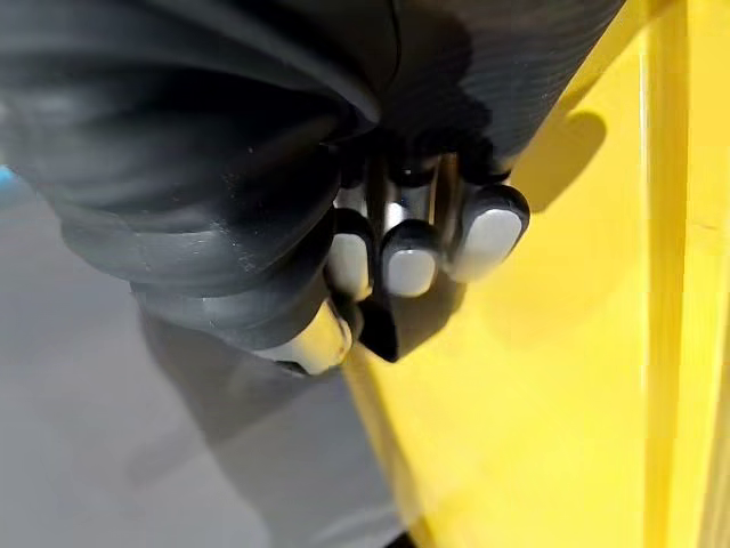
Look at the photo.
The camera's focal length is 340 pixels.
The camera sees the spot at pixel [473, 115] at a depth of 0.073 m.
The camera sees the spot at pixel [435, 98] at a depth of 0.068 m.
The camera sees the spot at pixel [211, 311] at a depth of 0.063 m.
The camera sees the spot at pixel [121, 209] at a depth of 0.043 m.
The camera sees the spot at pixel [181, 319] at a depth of 0.066 m.
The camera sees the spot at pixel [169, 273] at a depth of 0.053 m.
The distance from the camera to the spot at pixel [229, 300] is 0.062 m.
